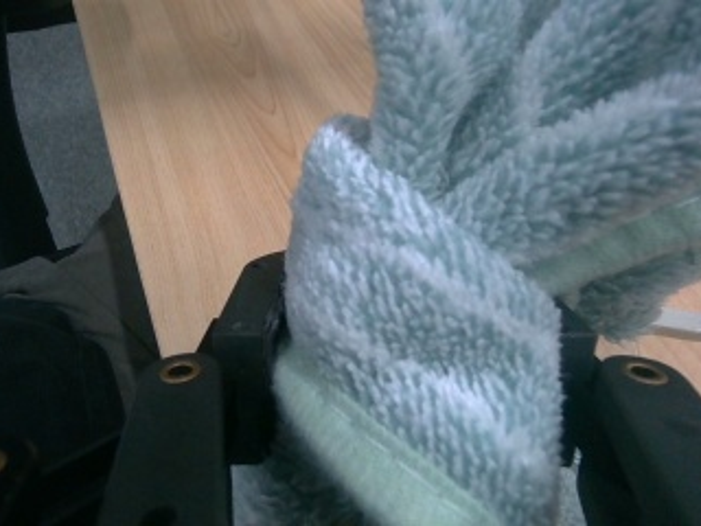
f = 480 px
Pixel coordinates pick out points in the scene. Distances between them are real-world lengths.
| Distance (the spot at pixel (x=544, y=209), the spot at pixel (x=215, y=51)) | 0.323 meters. |
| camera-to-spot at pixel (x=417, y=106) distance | 0.065 meters. |
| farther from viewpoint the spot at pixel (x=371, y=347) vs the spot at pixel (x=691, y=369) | The spot at pixel (x=691, y=369). |
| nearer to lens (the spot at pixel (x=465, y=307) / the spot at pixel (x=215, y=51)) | The spot at pixel (x=465, y=307). |
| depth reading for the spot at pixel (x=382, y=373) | 0.067 meters. |
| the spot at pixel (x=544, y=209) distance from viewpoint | 0.064 meters. |
